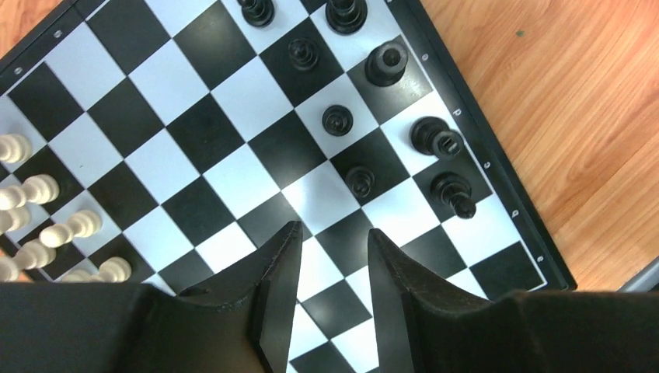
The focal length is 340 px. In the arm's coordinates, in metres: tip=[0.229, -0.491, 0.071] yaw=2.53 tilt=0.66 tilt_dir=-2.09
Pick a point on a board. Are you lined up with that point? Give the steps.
Board: pixel (161, 104)
Spot straight below the gripper: (339, 209)
Gap right in the picture ≈ -0.096 m
Gap up in the picture ≈ 0.055 m
Picture right, in the arm's axes = (cos(yaw), sin(yaw)) = (cos(2.53), sin(2.53)) = (-0.819, 0.574)
Picture up, in the arm's axes = (-sin(yaw), cos(yaw)) = (-0.574, -0.819)
Move = gap right × picture right + gap up × picture up = -0.096 × (-0.819, 0.574) + 0.055 × (-0.574, -0.819) = (0.047, -0.100) m
Goal = tip + move = (0.229, -0.491) + (0.047, -0.100) = (0.276, -0.591) m
Distance to move = √(0.047² + (-0.100)²) = 0.110 m
Lined up (within 0.02 m)? 0.110 ≥ 0.02, so no
